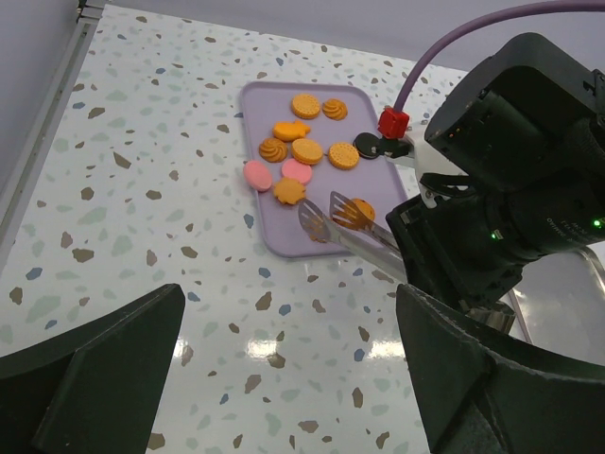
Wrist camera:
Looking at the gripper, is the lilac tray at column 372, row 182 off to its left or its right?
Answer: right
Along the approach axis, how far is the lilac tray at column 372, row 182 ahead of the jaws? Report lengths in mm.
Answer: 340 millimeters
